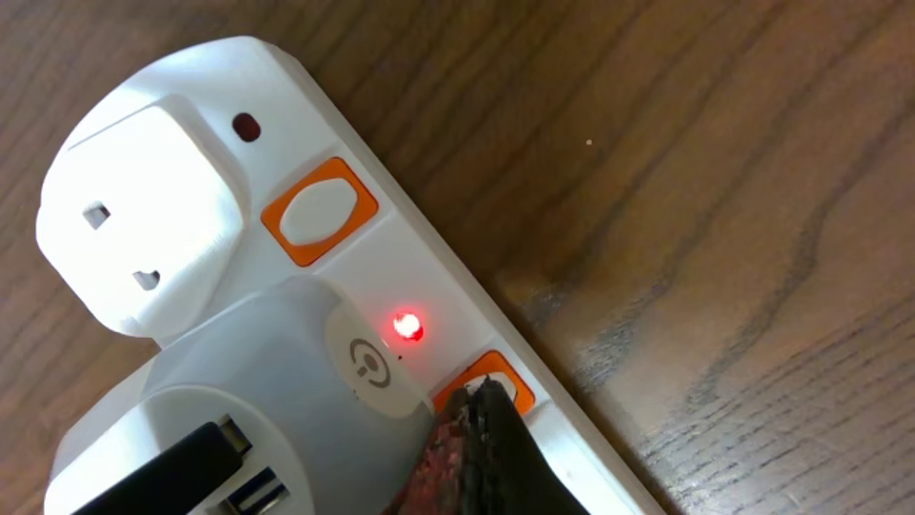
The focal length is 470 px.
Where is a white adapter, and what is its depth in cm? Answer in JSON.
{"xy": [140, 216], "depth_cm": 9.8}
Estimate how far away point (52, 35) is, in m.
0.127
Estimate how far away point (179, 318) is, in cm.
10.1
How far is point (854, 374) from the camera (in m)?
0.104
